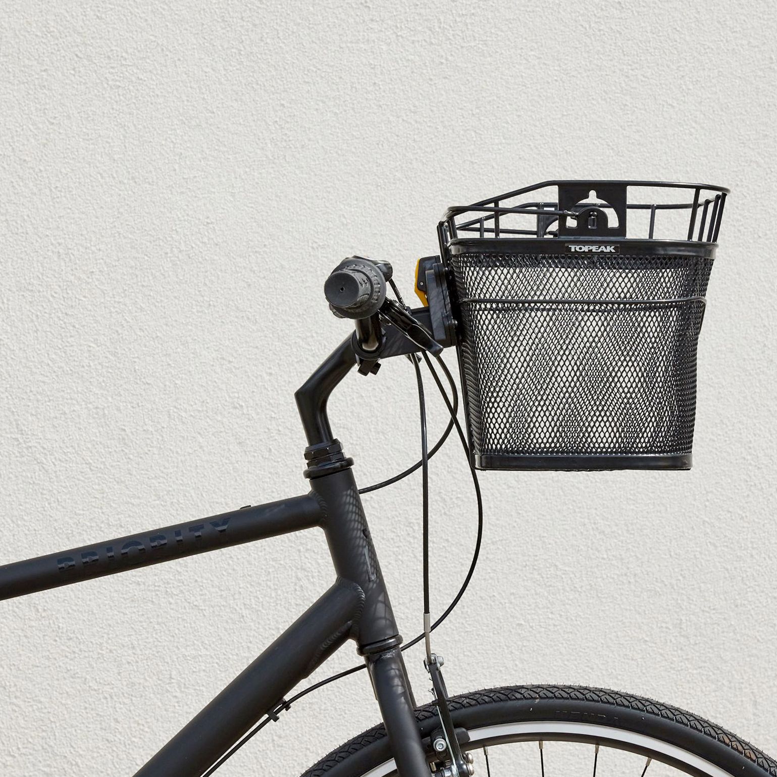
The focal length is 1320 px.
Pixel 610,411 is at a depth of 1.165 m.
The topeak basket at 581,320 has a depth from the camera of 1.146 m.
The 3D distance between pixel 343,528 and the topeak basket at 581,320 comes to 0.326 m.
From pixel 610,411 to the black cable at 424,507 it is 0.243 m.
The distance between the camera and pixel 343,528 comes out to 1.281 m.
As the crow flies, pixel 544,446 to pixel 571,446 is 0.024 m.
